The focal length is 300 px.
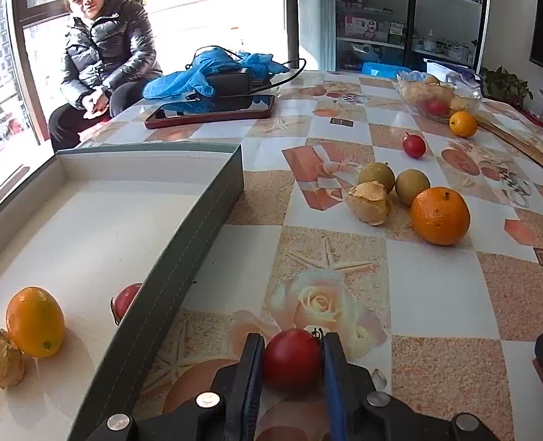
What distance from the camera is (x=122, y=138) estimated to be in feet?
1.085

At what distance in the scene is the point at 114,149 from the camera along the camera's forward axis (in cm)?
22.9

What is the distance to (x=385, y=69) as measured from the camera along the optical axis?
1.270 meters

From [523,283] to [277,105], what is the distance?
33.4 centimetres

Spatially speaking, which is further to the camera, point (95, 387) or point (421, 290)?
point (421, 290)

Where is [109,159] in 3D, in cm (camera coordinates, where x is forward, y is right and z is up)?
(23.4, -14.3, 5.9)

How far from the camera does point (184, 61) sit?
1.329 meters

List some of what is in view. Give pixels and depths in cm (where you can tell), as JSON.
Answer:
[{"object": "grey tray", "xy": [183, 249], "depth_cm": 13.8}, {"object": "phone", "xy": [212, 116], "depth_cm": 33.6}, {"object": "papery husked fruit", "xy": [3, 365]}, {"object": "lone small red fruit", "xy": [414, 146], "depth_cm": 24.4}, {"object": "yellow-orange citrus", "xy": [36, 322]}, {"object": "seated person", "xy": [103, 70], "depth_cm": 106.2}]

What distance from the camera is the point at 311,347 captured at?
0.332 ft

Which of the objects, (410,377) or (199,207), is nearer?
(410,377)

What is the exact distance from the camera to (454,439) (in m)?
0.048

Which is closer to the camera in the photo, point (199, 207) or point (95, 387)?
point (95, 387)

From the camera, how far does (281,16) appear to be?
123.6cm

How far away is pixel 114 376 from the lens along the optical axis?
88mm

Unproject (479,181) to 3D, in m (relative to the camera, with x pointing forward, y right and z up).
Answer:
(0.225, 0.189, 0.044)

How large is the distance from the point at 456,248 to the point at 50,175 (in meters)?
0.353

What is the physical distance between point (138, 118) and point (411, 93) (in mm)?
370

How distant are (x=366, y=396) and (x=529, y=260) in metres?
0.178
